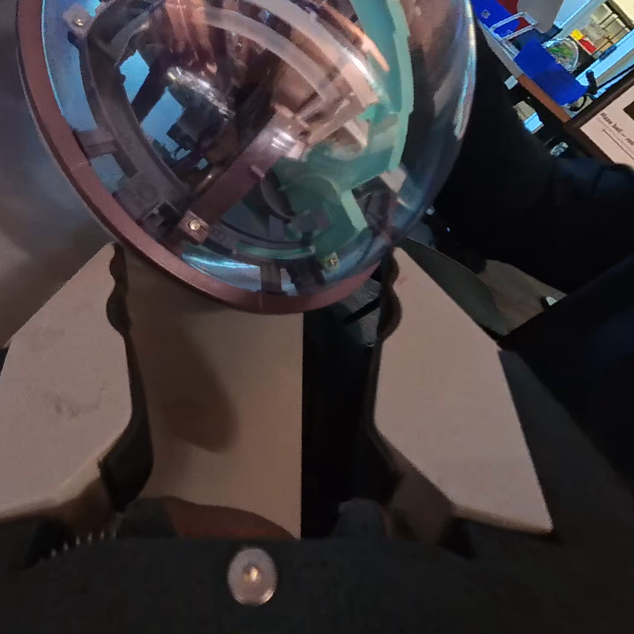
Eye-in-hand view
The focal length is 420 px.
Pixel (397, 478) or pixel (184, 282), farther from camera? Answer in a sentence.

Between pixel (397, 478) and pixel (184, 282), the more distant from the lens is pixel (184, 282).

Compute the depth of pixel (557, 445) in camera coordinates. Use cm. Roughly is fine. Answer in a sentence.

Measured from the camera, pixel (557, 445) is 8 centimeters away.

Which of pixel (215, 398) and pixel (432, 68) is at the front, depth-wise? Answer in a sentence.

Weighing pixel (215, 398) against pixel (432, 68) for camera distance, the nearer is pixel (432, 68).

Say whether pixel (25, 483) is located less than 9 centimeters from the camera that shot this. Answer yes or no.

Yes.

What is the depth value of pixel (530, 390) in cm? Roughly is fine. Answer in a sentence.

The range from the camera to pixel (530, 390) is 9 centimeters.

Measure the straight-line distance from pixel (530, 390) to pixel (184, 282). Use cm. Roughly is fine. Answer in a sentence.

Between pixel (530, 390) and pixel (184, 282), the distance is 9 centimeters.

